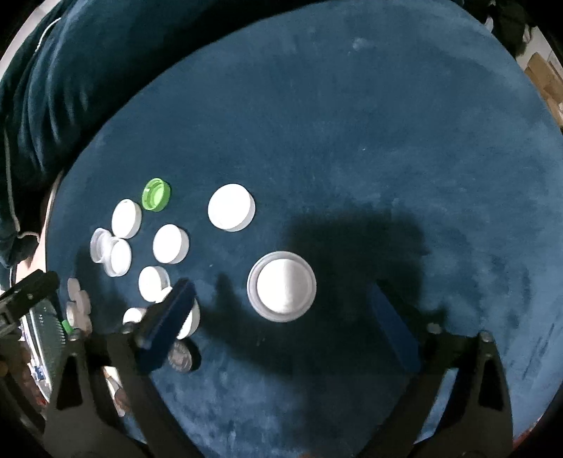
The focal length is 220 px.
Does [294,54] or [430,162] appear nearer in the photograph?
[430,162]

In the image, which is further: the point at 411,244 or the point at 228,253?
the point at 228,253

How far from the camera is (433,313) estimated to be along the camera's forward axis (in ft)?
0.352

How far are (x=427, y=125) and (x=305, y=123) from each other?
10.4cm

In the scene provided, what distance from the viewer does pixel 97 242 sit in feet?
0.602

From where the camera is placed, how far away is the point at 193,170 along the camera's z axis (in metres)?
0.173

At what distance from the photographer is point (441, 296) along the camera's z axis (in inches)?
4.27

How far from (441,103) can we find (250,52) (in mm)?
220

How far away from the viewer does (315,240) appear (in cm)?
13.7

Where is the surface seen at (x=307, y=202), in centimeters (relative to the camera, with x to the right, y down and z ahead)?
(1.8, -1.7, 14.4)

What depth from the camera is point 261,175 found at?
156mm

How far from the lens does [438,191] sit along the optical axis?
12.3 centimetres

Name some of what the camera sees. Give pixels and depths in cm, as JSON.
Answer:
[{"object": "light green cap", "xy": [155, 195], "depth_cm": 17.2}]

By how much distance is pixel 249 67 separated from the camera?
0.190 metres

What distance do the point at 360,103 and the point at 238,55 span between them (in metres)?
0.169

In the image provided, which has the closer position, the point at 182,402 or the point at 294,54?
the point at 182,402

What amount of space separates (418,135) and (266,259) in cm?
15.0

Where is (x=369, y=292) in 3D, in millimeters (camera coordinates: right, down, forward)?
(56, 41, 122)
